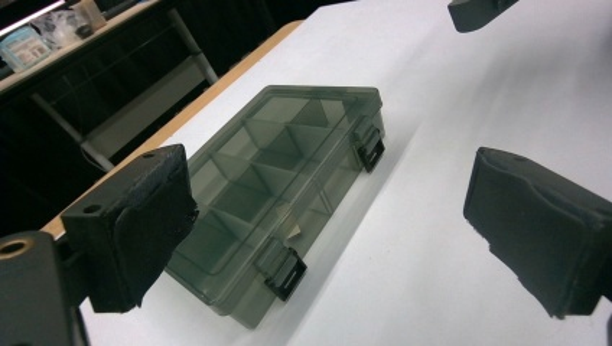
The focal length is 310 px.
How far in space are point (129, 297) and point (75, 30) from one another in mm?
1411

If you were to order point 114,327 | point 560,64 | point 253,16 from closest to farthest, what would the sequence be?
point 114,327 → point 560,64 → point 253,16

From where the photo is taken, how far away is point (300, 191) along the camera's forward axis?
0.201m

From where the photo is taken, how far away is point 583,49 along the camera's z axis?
271mm

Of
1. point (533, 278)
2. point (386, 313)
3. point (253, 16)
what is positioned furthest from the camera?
point (253, 16)

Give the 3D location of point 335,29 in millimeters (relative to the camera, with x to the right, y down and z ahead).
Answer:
(49, -239, 518)

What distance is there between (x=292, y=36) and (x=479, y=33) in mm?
324

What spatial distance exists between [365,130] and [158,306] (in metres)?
0.207

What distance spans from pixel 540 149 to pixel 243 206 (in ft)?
0.721

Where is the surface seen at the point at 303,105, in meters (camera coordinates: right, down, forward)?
(-0.002, -0.062, 0.290)

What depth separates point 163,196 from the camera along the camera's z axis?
0.082m

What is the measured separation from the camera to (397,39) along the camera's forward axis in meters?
0.410

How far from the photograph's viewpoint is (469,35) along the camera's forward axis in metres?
0.355

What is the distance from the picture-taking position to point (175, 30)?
1.769 metres

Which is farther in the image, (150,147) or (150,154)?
(150,147)

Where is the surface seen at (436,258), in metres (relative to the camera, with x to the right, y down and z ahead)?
(0.078, 0.051, 0.187)

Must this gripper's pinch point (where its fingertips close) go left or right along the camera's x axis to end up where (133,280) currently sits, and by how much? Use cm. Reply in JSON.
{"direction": "left", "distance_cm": 4.3}

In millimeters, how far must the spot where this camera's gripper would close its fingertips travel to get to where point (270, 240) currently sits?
94

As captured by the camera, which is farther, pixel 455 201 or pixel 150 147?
pixel 150 147

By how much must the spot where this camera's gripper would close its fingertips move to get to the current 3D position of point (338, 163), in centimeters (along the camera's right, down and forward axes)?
(1.9, -0.2, 11.6)

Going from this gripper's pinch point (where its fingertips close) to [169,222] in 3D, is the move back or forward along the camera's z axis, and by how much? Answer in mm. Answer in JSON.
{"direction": "back", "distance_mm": 24}

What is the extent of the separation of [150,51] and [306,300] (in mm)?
1961

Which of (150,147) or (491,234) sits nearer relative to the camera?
(491,234)

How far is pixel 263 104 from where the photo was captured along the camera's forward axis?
31.7cm

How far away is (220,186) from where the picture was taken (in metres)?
0.303

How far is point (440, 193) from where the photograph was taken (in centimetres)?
21.7
